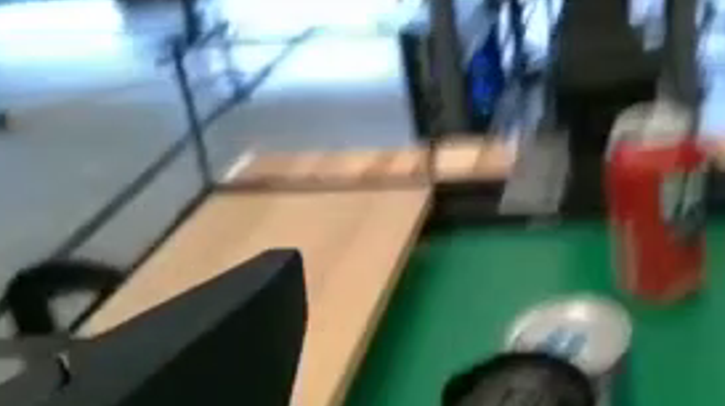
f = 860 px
The camera is separated from pixel column 248, row 394 by 0.09 meters.
Measured from the camera, pixel column 163, row 327 is 0.09 meters away.
The camera is separated from pixel column 261, row 1 by 3.75 meters.
In the real scene, pixel column 261, row 1 and pixel column 152, row 35 are separated by 0.48 meters, point to point.
